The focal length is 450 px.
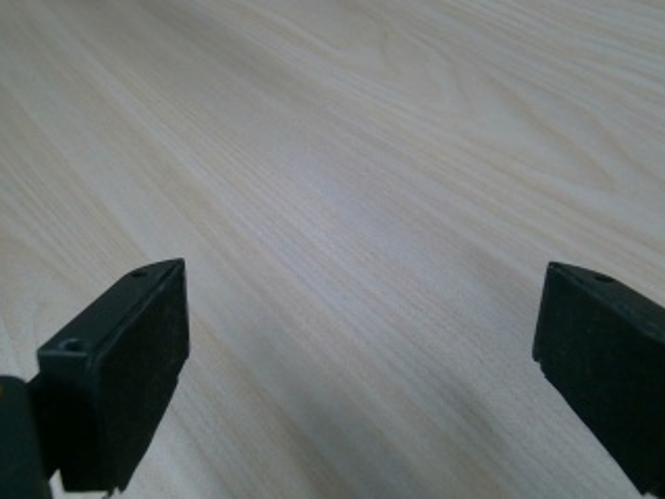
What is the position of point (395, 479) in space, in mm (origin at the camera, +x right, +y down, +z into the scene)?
(16, 59, 116)

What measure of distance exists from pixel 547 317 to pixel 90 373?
3.13 inches

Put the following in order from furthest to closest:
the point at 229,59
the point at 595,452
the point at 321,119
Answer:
1. the point at 229,59
2. the point at 321,119
3. the point at 595,452

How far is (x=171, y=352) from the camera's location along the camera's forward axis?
0.090m

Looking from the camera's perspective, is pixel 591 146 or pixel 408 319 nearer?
pixel 408 319

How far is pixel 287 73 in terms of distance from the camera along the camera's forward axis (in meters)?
0.201

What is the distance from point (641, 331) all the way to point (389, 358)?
2.93 inches

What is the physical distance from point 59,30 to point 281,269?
19.4 cm

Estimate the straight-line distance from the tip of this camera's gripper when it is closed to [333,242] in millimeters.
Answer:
43

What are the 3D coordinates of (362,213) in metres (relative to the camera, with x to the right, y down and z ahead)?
(0.010, -0.013, 0.159)

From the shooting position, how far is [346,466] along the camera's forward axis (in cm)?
11.8

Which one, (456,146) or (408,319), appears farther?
(456,146)

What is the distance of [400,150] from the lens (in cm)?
17.3

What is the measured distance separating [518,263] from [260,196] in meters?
0.091

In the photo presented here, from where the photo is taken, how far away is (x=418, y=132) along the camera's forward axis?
178 mm

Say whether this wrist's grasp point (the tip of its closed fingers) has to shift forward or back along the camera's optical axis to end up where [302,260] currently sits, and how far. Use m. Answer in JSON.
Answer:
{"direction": "forward", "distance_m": 0.038}

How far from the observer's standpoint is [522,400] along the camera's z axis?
12.5 cm

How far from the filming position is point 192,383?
13.2 cm

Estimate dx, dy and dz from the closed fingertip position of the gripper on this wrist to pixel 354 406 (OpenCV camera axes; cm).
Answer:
(0.1, 3.7, 1.4)

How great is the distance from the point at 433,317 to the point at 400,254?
0.078 feet

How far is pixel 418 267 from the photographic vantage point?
0.147 metres

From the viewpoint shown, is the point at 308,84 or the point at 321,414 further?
the point at 308,84

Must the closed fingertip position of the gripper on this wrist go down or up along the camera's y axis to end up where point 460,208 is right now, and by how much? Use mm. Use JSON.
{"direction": "up", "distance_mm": 21}

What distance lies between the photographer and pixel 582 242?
0.149m

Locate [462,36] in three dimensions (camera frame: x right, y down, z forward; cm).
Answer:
(5.9, -9.7, 20.7)

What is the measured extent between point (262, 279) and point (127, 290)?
69 mm

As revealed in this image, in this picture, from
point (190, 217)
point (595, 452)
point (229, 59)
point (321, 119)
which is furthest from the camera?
point (229, 59)
